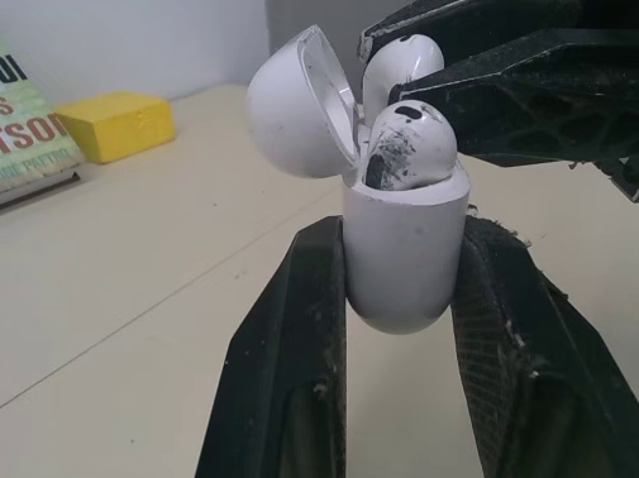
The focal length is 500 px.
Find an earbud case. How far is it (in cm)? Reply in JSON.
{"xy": [404, 256], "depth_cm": 7.5}
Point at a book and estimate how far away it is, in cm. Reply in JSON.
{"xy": [1, 128], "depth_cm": 45.2}
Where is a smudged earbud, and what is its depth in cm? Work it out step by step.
Location: (409, 148)
Edges: (409, 100), (409, 190)
Size in pixels = 190 - 100 = 90 px
Real size ≈ 1.4 cm
Distance from the camera = focal length × real size / size in pixels = 500 × 1.4 / 90 = 7.8 cm
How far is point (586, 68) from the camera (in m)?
0.091
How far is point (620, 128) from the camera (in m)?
0.099
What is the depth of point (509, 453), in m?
0.065
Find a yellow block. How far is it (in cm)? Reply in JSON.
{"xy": [115, 123], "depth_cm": 52.8}
